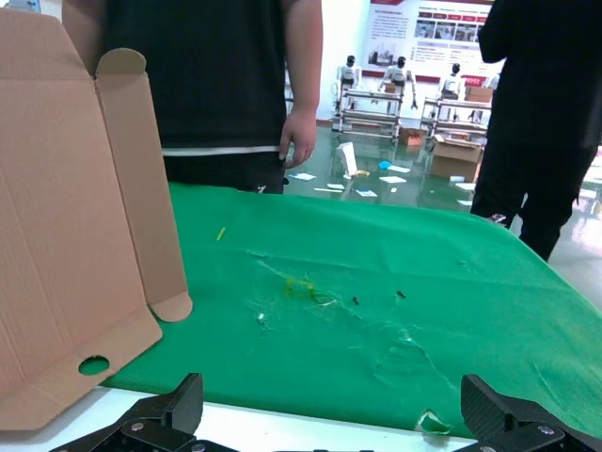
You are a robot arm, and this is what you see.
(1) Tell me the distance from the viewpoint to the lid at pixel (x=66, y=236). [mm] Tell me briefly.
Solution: It's roughly 309 millimeters from the lens.
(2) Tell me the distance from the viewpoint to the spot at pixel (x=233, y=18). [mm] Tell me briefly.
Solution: It's roughly 714 millimeters from the lens.
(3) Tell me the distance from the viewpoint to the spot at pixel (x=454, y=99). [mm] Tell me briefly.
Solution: It's roughly 5417 millimeters from the lens.
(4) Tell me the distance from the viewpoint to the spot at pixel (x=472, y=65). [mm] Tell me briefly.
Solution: It's roughly 5382 millimeters from the lens.
